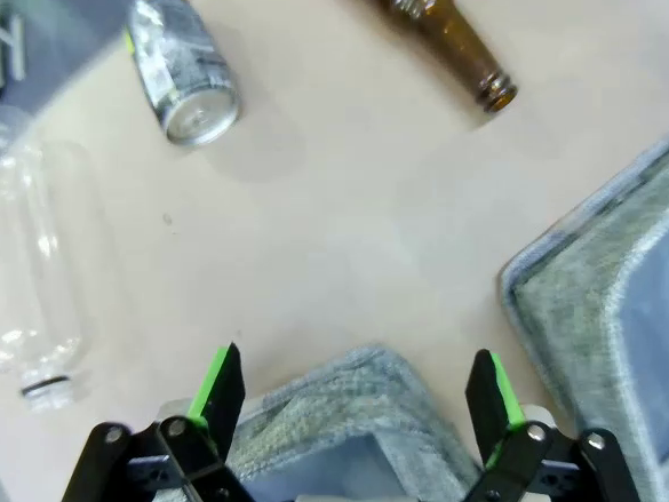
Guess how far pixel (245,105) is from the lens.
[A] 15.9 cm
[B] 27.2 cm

B

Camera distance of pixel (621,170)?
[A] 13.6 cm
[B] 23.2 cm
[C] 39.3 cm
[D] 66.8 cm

B

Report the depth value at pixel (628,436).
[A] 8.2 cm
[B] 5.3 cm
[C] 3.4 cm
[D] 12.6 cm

D

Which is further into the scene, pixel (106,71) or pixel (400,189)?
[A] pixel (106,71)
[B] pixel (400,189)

A

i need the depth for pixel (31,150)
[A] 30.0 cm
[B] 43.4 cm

A

